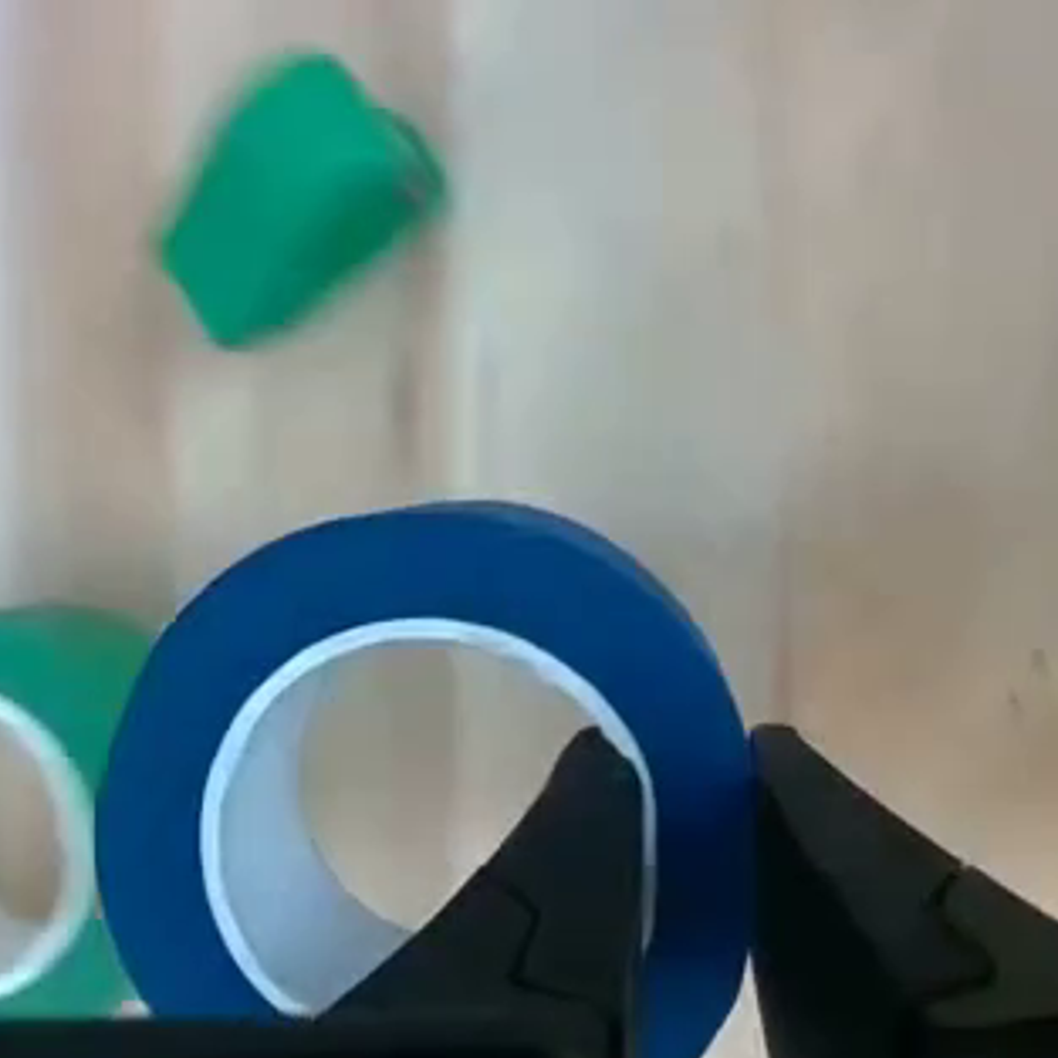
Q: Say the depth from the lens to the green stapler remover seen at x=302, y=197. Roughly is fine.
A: 13 cm
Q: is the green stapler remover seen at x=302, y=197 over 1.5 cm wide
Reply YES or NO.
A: YES
